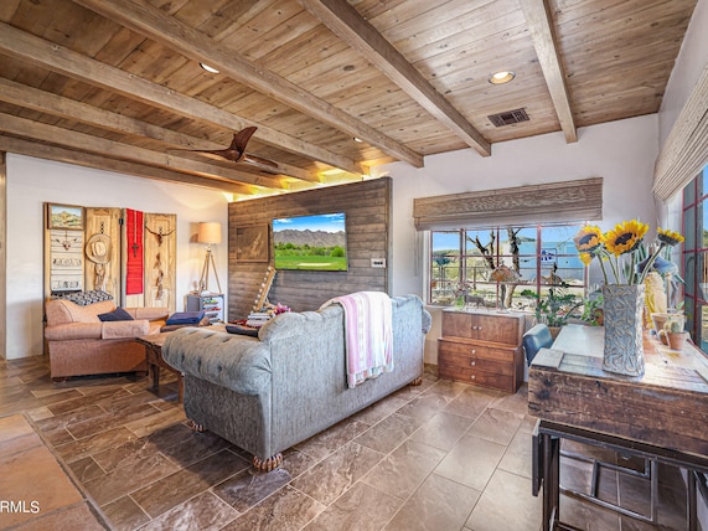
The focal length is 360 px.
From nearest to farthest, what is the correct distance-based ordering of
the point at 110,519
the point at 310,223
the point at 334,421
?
the point at 110,519 < the point at 334,421 < the point at 310,223

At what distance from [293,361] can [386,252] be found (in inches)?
107

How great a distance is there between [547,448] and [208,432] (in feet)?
7.44

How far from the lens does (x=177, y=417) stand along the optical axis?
9.60ft

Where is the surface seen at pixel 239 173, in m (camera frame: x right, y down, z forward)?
(-1.76, -1.42, 5.56)

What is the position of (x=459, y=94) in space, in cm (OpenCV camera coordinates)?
(88, -142, 304)

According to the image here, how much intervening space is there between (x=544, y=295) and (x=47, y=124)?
18.4 ft

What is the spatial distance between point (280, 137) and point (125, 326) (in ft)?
8.56

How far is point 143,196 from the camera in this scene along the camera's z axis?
18.6 feet

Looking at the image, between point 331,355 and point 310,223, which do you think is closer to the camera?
point 331,355

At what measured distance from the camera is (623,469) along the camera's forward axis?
2115 millimetres

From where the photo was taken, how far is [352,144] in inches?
172

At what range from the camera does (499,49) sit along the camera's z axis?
2.39 meters

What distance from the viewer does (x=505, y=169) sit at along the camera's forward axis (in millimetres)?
4101

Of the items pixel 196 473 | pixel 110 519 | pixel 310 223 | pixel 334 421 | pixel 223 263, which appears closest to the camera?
pixel 110 519

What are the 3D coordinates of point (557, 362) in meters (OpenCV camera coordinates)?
(0.83, 0.40, 1.50)

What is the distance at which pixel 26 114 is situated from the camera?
354cm

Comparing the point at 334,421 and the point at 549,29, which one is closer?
the point at 549,29

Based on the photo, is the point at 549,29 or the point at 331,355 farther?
the point at 331,355

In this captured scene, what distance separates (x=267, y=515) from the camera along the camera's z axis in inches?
71.7

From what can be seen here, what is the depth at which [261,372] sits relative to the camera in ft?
6.84

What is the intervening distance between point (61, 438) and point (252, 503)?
5.43ft

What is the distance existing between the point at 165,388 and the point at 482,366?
3214mm
